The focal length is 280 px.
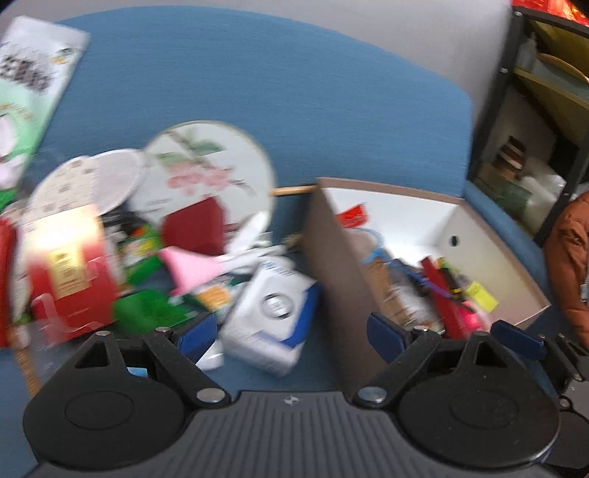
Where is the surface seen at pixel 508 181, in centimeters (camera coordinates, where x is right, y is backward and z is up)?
(50.4, -47.2, 16.1)

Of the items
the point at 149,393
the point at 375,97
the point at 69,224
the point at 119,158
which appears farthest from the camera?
the point at 375,97

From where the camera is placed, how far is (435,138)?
395 mm

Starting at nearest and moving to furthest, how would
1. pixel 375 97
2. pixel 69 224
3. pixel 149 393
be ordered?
pixel 149 393 < pixel 69 224 < pixel 375 97

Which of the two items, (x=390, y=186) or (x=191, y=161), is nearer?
(x=191, y=161)

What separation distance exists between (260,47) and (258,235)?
0.811 ft

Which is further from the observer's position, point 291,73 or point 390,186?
point 390,186

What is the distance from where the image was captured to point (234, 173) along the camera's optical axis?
12.91 inches

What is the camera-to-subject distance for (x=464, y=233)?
1.355ft

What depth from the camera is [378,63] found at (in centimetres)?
32.8

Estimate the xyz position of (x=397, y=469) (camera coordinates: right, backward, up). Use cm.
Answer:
(1.9, -3.5, -4.0)

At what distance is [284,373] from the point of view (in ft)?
0.791

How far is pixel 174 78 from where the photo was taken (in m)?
0.259

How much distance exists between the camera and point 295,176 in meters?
0.354

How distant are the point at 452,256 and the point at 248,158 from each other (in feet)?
1.276

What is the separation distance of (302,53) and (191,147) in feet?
0.632

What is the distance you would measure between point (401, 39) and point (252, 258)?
17.65 inches

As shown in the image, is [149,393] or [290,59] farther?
[290,59]

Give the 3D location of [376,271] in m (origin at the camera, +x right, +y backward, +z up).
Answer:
(0.100, -0.312, -0.024)

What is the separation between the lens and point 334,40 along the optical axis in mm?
300

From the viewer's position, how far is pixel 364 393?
2.38 inches

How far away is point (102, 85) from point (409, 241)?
0.531 meters

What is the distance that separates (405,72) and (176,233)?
0.418m
